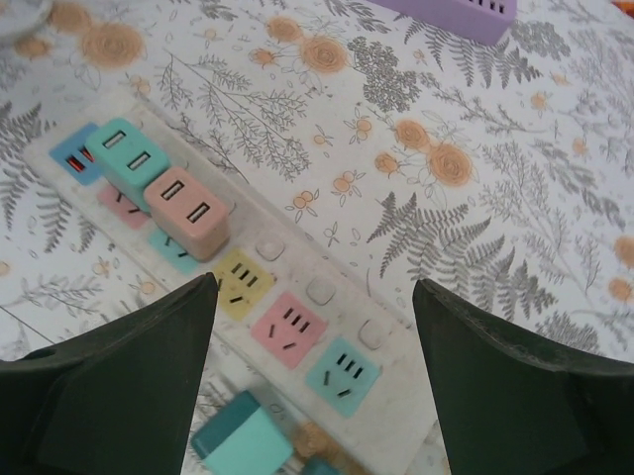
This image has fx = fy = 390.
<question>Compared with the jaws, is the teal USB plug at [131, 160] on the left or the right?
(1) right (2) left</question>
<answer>(2)</answer>
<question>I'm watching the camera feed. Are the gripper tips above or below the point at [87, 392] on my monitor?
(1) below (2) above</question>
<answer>(2)</answer>
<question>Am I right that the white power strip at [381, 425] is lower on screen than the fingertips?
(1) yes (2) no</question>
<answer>(1)</answer>
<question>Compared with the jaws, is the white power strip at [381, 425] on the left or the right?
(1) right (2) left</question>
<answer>(1)</answer>
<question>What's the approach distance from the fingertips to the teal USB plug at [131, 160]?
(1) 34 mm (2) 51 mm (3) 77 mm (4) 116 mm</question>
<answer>(3)</answer>
